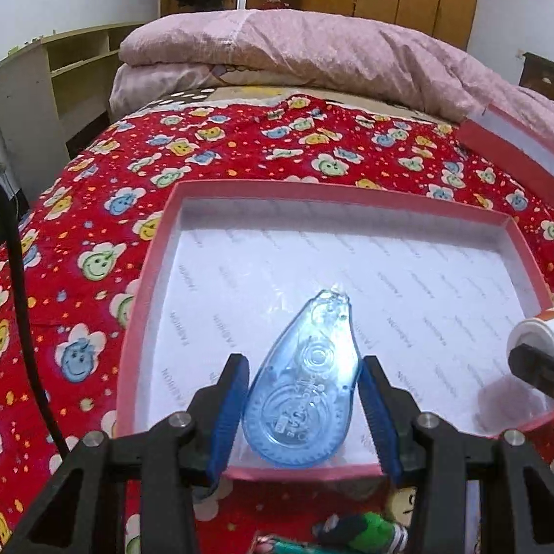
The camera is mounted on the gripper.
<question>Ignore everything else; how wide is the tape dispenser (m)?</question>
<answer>0.040</answer>
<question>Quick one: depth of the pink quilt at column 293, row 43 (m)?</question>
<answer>0.534</answer>
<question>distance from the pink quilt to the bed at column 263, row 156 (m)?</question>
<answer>0.489</answer>
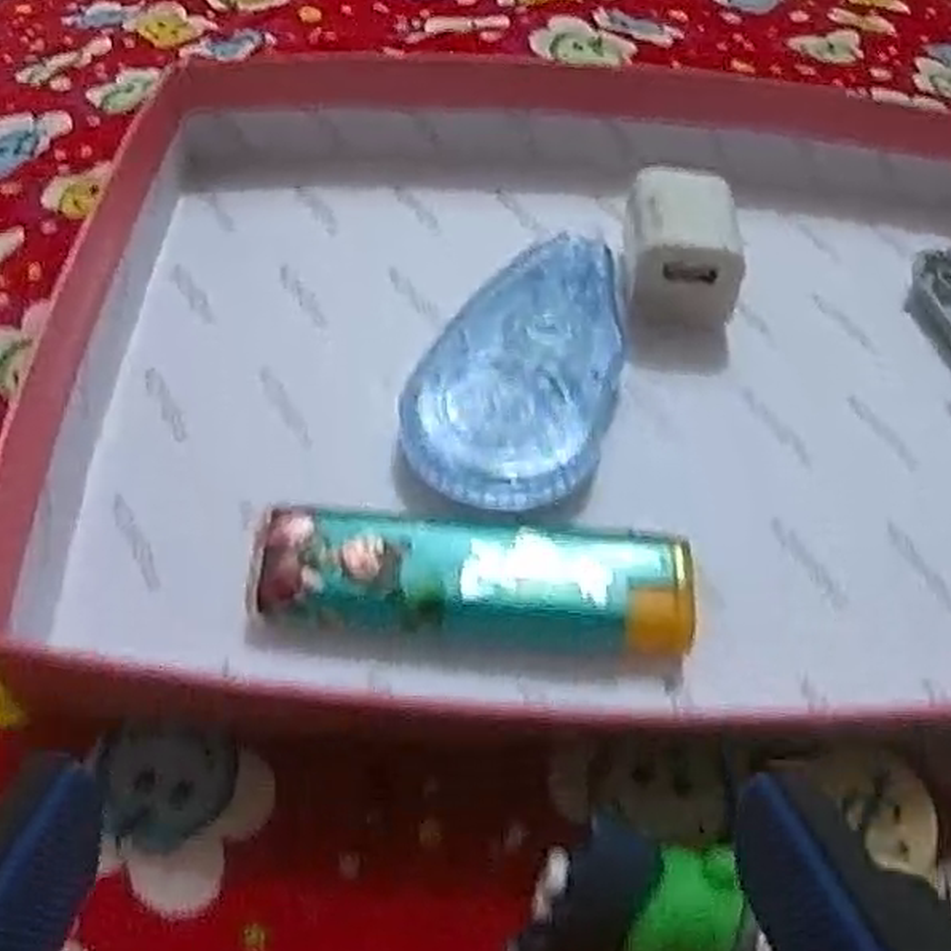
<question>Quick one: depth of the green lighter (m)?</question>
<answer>0.172</answer>
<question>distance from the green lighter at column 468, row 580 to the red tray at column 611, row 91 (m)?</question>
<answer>0.150</answer>
